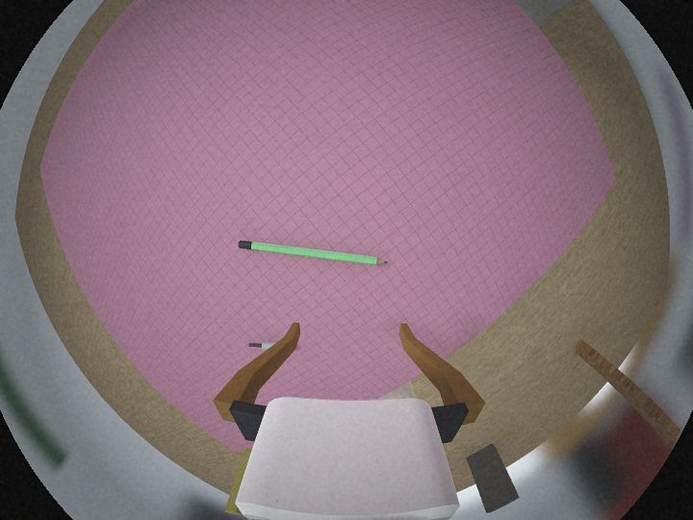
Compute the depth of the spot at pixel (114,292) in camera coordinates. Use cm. 23.5
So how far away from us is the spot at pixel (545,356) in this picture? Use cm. 139.6
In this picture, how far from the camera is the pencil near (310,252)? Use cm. 21.2
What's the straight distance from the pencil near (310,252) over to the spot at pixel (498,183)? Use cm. 20.3
